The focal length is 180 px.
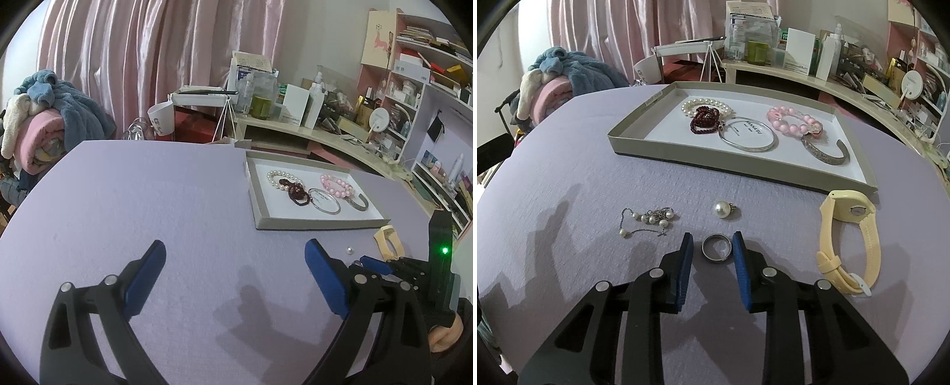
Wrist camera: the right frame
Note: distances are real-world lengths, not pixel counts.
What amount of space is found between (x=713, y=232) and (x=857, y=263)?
0.128m

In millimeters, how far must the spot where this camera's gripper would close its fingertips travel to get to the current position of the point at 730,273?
25

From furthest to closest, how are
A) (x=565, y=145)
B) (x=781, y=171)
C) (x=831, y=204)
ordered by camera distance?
(x=565, y=145)
(x=781, y=171)
(x=831, y=204)

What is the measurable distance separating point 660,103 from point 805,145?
22.5 cm

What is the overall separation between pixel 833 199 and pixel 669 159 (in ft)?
0.504

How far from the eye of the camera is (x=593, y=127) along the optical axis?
254 millimetres

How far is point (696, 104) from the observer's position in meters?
0.269

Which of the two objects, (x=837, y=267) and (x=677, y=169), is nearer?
(x=837, y=267)

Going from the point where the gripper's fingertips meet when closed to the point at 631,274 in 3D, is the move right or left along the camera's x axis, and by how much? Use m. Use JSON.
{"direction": "left", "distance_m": 0.060}

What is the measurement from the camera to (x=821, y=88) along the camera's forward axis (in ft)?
1.560

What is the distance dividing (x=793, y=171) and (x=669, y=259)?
12.0 centimetres

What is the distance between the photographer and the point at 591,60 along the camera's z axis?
70.9 centimetres

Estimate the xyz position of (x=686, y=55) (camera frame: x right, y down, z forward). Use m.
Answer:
(-0.141, -0.726, 0.758)

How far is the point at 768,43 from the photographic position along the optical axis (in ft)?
1.603

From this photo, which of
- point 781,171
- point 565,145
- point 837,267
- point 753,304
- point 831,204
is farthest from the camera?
point 565,145

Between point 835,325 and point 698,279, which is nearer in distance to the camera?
point 835,325

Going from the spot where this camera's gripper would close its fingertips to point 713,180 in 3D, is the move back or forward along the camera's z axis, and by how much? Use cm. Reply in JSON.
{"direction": "forward", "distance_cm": 3.8}

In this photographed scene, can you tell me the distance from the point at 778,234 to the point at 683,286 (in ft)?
0.289

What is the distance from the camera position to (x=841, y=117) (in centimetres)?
22.8

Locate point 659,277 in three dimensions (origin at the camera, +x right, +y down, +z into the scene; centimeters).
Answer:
(-2.3, 3.6, 7.0)

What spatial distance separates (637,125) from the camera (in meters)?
0.220

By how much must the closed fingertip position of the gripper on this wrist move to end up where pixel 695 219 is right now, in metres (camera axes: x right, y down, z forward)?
(-0.015, -0.015, 0.013)

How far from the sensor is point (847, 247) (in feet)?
0.394

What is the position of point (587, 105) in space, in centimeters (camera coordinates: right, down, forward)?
(-32.0, -22.2, 34.3)

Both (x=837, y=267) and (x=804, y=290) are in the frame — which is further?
(x=837, y=267)

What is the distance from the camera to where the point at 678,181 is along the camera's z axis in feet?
0.551

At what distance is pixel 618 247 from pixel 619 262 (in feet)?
0.044
